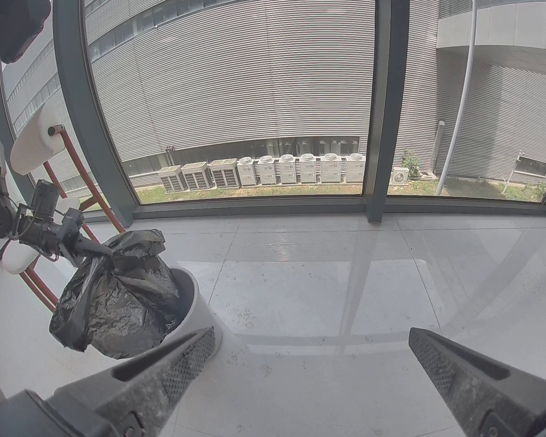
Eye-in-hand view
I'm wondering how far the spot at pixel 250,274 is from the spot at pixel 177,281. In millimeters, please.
About 324 mm, straight-line.
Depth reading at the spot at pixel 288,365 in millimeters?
I'd say 498 mm.
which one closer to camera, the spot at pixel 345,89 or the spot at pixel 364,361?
I'd say the spot at pixel 364,361.
